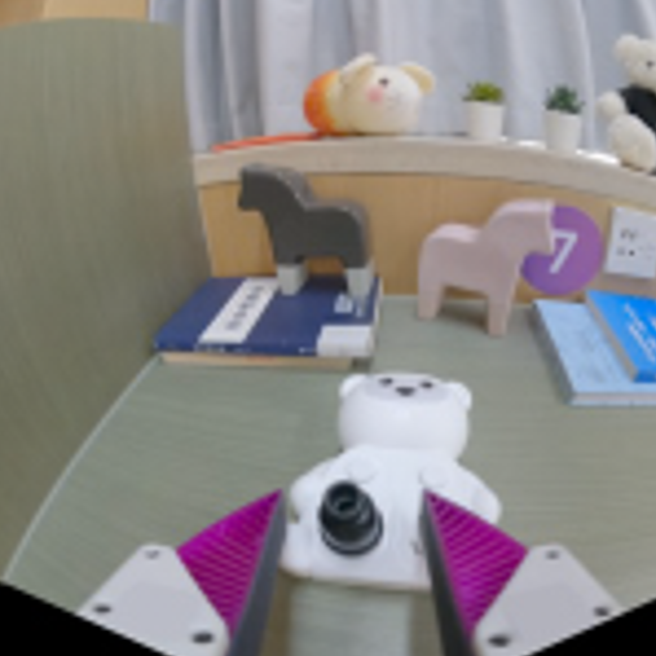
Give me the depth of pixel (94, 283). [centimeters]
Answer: about 31.2 cm
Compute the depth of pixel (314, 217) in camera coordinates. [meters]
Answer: about 0.380 m
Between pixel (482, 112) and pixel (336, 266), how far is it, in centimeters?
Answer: about 30.6 cm
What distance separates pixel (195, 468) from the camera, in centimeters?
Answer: about 27.1 cm
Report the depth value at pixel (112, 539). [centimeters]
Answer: about 21.1 cm
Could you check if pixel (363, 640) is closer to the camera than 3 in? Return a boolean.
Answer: false
